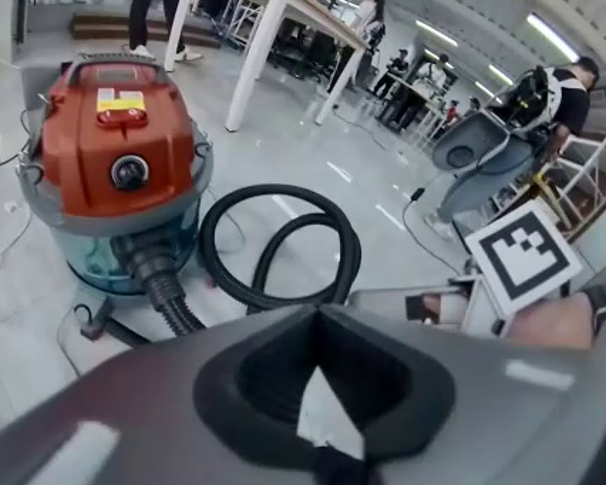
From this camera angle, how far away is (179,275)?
1.655ft

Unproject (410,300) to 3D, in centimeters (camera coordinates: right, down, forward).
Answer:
(8.7, 5.0, 16.7)

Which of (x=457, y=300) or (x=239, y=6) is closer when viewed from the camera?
(x=457, y=300)

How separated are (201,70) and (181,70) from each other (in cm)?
19.2

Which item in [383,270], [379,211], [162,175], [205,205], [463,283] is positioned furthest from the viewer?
[379,211]

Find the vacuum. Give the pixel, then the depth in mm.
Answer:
(123, 140), 165 mm

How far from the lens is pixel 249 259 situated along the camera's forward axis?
0.616 metres

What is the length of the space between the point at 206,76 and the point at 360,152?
136.8cm

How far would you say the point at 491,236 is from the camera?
0.422 feet

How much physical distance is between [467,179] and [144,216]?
145.4cm

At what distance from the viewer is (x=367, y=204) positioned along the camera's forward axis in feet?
3.666

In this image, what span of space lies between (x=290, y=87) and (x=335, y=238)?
2.001m

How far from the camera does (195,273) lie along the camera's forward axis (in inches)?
20.62

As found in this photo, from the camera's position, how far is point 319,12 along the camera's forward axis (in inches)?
24.46

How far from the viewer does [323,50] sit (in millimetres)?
2699

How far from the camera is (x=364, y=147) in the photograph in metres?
1.690

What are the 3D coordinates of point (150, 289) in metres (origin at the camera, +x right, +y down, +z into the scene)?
(-0.187, 0.064, 0.239)

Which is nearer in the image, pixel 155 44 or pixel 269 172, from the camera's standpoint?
pixel 269 172
